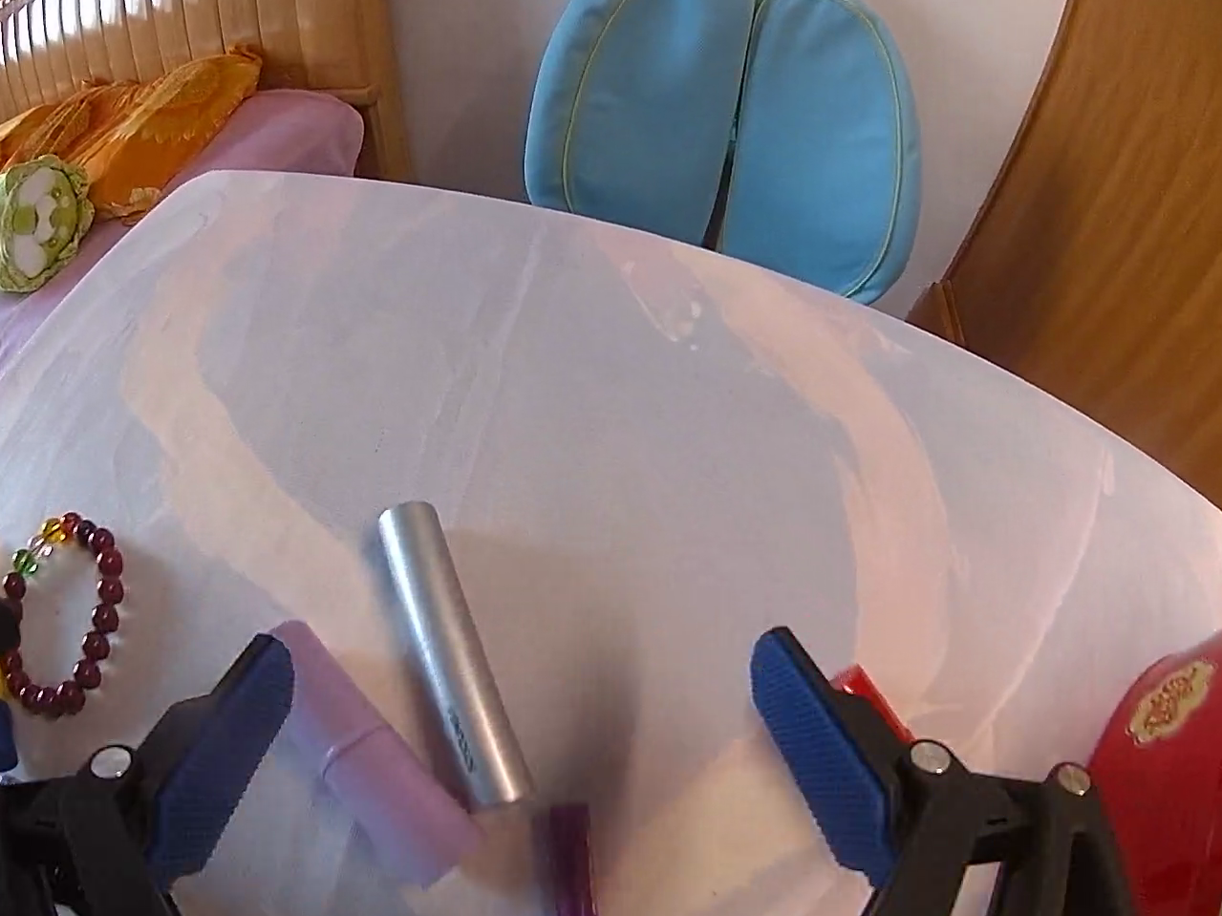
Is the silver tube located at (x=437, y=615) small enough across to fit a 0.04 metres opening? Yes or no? yes
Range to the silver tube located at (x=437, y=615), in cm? 14.5
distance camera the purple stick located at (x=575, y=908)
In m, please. 0.112
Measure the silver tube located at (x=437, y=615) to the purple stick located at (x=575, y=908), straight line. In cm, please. 8.4
